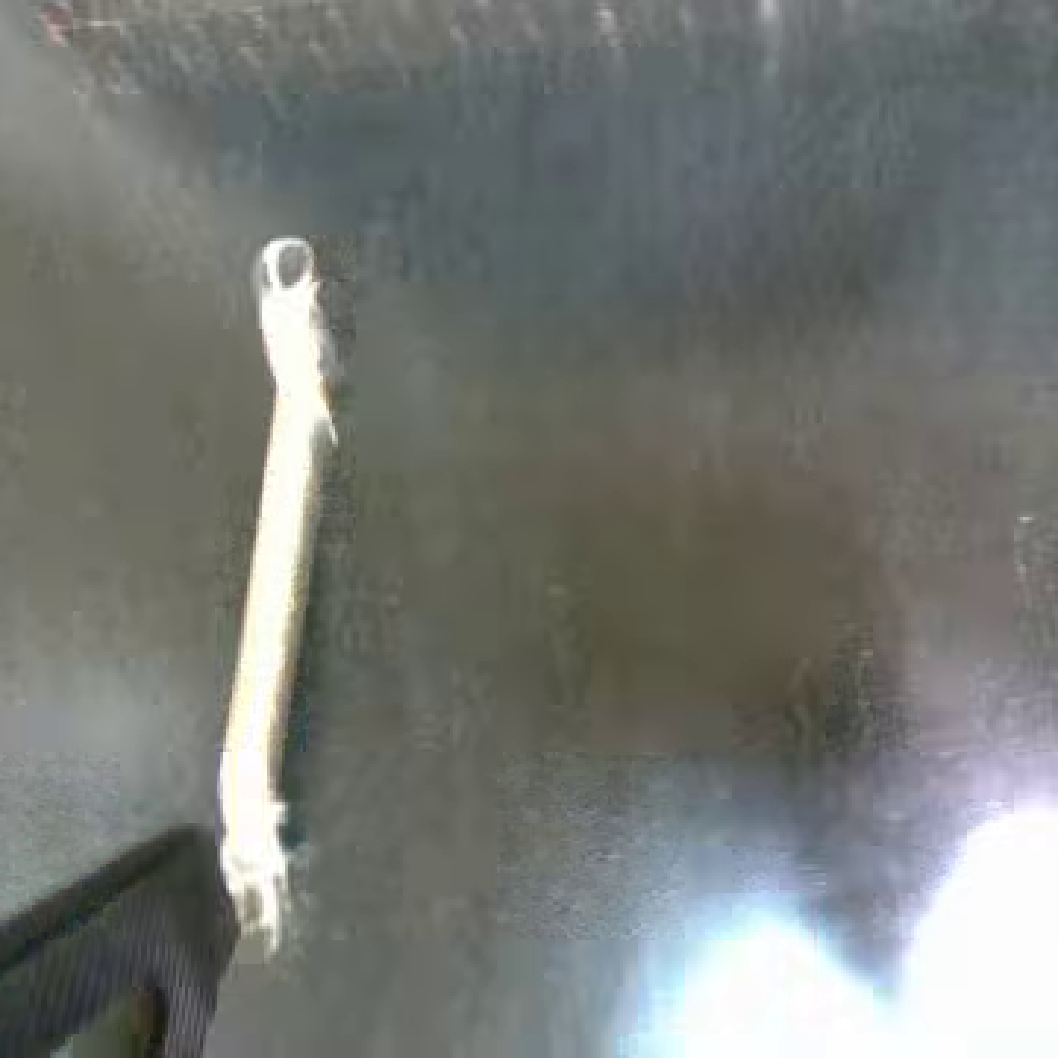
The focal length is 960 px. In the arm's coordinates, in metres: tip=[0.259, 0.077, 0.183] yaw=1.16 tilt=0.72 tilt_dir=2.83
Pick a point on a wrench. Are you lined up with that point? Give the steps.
Wrench: at (304, 439)
Where the gripper would land, going straight down: (758, 817)
Gap right in the picture ≈ -0.151 m
Gap up in the picture ≈ 0.116 m
Picture right, in the arm's axes = (cos(yaw), sin(yaw)) = (cos(1.16), sin(1.16)) = (0.399, 0.917)
Picture up, in the arm's axes = (-sin(yaw), cos(yaw)) = (-0.917, 0.399)
Move = gap right · picture right + gap up · picture up = -0.151 · (0.399, 0.917) + 0.116 · (-0.917, 0.399) = (-0.167, -0.092) m
Target = tip + move = (0.259, 0.077) + (-0.167, -0.092) = (0.092, -0.015) m
Distance to move = √((-0.167)² + (-0.092)²) = 0.191 m
Lined up (within 0.02 m)? 0.191 ≥ 0.02, so no
